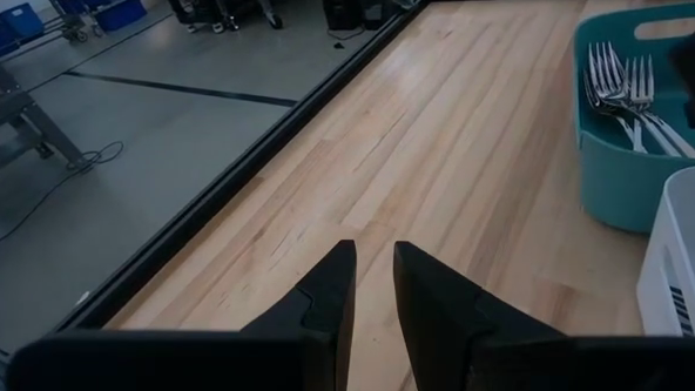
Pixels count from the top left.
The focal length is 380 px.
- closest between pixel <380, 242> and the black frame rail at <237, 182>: Pixel <380, 242>
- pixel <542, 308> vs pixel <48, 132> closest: Pixel <542, 308>
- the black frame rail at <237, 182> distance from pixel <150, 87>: 3.2 m
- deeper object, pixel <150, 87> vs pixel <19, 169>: Pixel <150, 87>
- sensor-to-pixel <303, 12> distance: 3.7 m
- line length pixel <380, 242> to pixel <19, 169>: 3.2 m
